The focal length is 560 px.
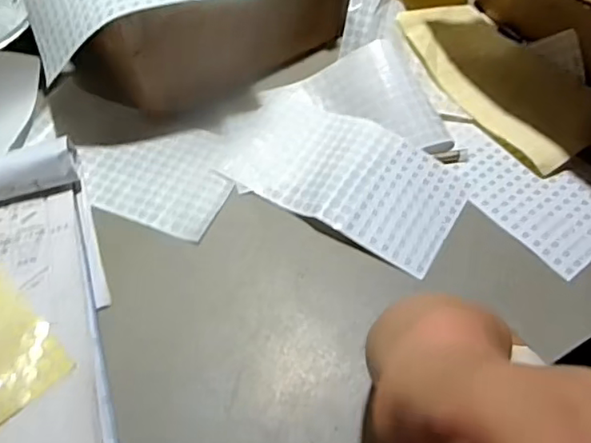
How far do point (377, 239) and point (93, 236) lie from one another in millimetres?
250

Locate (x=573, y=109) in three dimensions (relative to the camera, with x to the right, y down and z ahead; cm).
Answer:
(27.9, -11.3, 56.9)

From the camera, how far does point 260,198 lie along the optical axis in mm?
523

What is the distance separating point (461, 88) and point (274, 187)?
233 mm

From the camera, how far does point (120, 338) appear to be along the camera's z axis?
0.444 m

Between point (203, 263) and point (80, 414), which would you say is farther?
point (203, 263)

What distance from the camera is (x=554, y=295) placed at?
0.468 meters

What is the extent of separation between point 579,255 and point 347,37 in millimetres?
317

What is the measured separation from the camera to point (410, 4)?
633 mm

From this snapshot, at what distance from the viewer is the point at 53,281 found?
1.519ft

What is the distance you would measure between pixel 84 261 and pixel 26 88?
0.675 feet

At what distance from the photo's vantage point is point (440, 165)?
0.541 m

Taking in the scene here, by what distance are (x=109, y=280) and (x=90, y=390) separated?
3.72 inches

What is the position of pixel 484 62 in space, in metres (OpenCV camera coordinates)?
(0.205, -0.172, 0.613)

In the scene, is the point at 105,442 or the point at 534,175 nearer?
the point at 105,442

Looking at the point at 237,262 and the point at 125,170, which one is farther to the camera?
the point at 125,170

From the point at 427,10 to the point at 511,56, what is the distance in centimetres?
10.5

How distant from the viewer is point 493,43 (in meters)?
0.623

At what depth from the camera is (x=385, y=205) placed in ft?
1.676

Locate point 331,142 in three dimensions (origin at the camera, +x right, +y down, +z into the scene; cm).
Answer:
(3.5, -7.7, 55.0)

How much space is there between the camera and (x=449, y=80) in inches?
23.69

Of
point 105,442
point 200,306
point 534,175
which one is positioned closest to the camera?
point 105,442

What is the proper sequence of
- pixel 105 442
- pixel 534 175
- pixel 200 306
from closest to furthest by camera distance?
pixel 105 442
pixel 200 306
pixel 534 175
